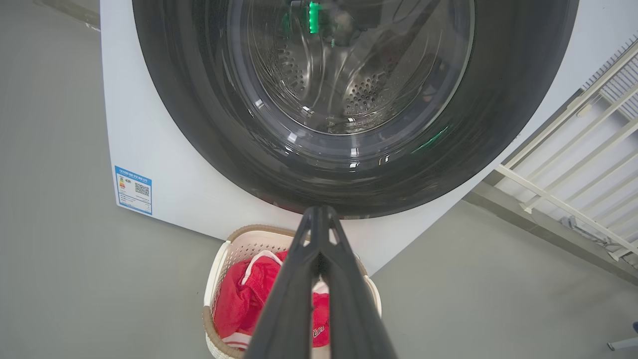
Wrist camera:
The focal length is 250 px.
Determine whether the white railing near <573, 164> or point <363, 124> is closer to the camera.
point <363, 124>
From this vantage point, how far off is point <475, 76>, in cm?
around 30.6 cm
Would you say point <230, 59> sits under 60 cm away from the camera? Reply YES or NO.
YES
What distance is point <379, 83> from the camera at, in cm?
around 38.1 cm
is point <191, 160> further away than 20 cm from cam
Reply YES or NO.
YES
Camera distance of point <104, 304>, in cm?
around 39.9 cm
